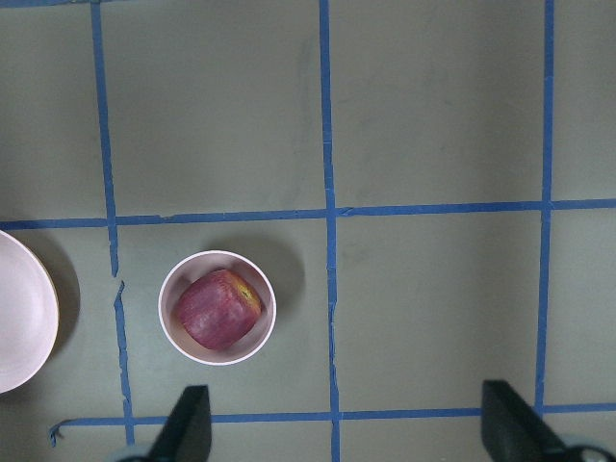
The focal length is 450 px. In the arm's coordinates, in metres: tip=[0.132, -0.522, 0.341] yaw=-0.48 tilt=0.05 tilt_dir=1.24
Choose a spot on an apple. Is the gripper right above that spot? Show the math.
Apple: pixel (218, 307)
Where the gripper would land: (325, 266)
Error right in the picture ≈ -0.111 m
Error up in the picture ≈ -0.033 m
Picture right, in the arm's axes = (cos(yaw), sin(yaw)) = (cos(-0.48), sin(-0.48)) = (0.887, -0.462)
Picture up, in the arm's axes = (-sin(yaw), cos(yaw)) = (0.462, 0.887)
Move = error right × picture right + error up × picture up = -0.111 × (0.887, -0.462) + (-0.033) × (0.462, 0.887) = (-0.114, 0.022) m
New position = tip + move = (0.132, -0.522) + (-0.114, 0.022) = (0.018, -0.500) m
Distance to move = √((-0.114)² + 0.022²) = 0.116 m
Lined up (within 0.02 m)? 0.116 ≥ 0.02, so no
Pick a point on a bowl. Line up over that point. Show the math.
Bowl: pixel (206, 262)
Where the gripper would land: (325, 266)
Error right in the picture ≈ -0.129 m
Error up in the picture ≈ 0.010 m
Picture right, in the arm's axes = (cos(yaw), sin(yaw)) = (cos(-0.48), sin(-0.48)) = (0.887, -0.462)
Picture up, in the arm's axes = (-sin(yaw), cos(yaw)) = (0.462, 0.887)
Move = error right × picture right + error up × picture up = -0.129 × (0.887, -0.462) + 0.010 × (0.462, 0.887) = (-0.110, 0.068) m
New position = tip + move = (0.132, -0.522) + (-0.110, 0.068) = (0.022, -0.454) m
Distance to move = √((-0.110)² + 0.068²) = 0.129 m
Lined up to begin with (within 0.02 m)? 0.129 ≥ 0.02, so no
